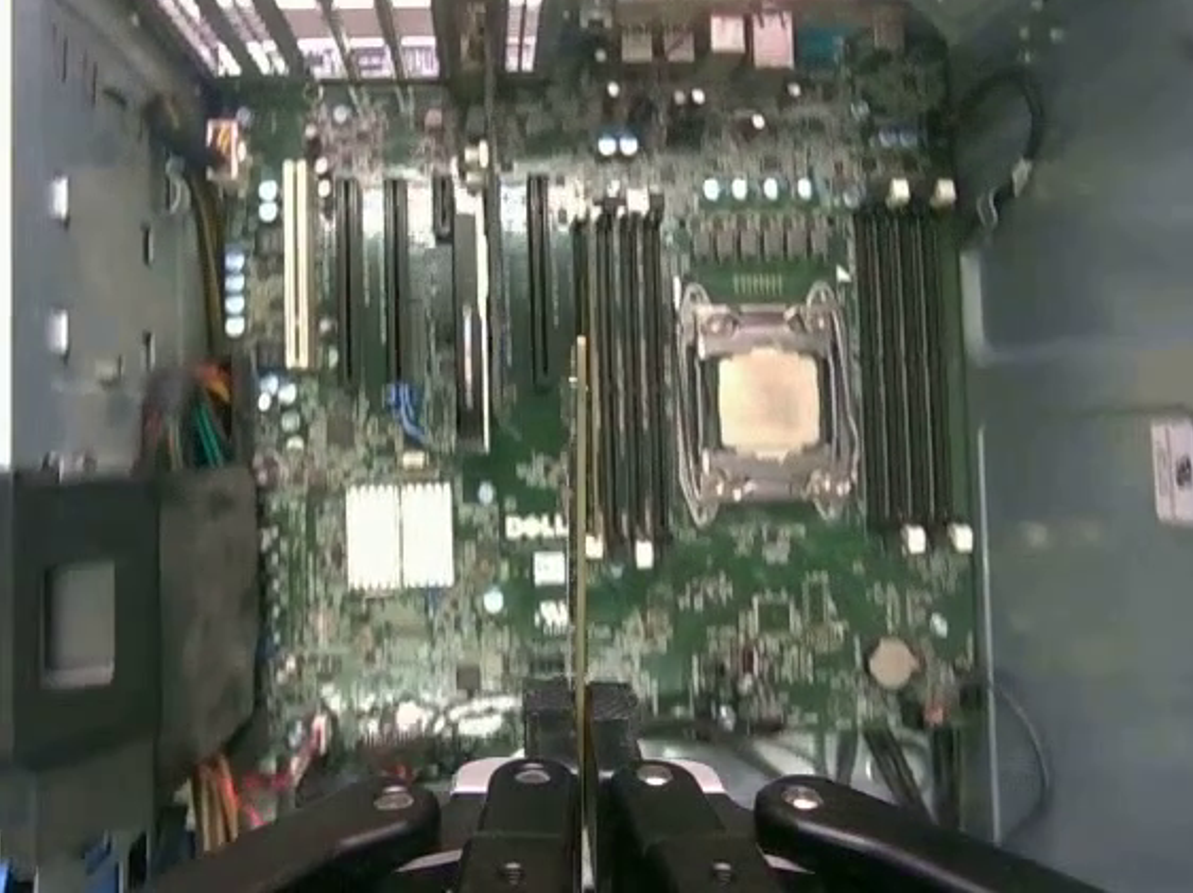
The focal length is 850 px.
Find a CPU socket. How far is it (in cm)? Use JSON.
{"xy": [765, 393], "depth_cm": 35.8}
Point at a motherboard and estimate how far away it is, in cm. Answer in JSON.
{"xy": [519, 283], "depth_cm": 36.3}
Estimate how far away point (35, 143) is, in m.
0.23
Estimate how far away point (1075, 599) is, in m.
0.30
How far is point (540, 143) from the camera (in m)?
0.37
